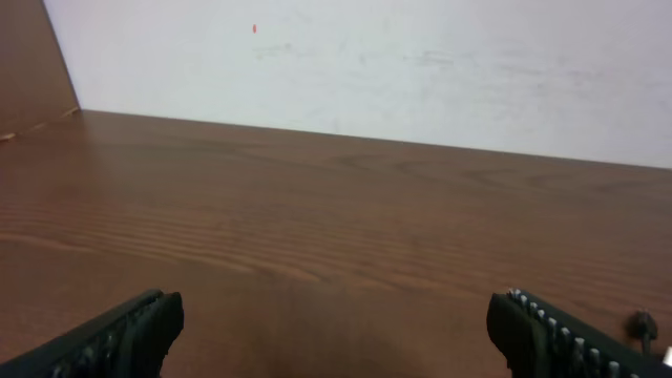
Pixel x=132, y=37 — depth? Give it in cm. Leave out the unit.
56.9
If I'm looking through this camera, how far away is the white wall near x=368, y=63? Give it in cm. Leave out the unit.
55.5
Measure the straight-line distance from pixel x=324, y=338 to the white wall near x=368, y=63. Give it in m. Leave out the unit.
0.434
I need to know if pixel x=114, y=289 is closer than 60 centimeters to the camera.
Yes.
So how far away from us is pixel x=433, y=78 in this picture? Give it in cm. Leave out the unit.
55.7
